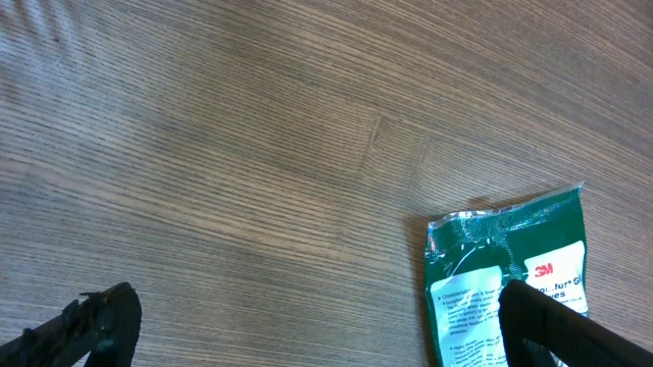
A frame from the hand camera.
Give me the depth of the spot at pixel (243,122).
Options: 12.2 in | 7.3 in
7.3 in
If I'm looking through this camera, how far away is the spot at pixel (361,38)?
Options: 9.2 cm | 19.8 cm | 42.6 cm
19.8 cm
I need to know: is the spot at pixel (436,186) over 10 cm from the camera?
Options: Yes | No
Yes
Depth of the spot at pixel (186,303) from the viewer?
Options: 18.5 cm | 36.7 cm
18.5 cm
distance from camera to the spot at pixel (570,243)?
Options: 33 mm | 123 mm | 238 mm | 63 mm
238 mm
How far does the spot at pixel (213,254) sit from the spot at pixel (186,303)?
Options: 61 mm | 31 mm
31 mm
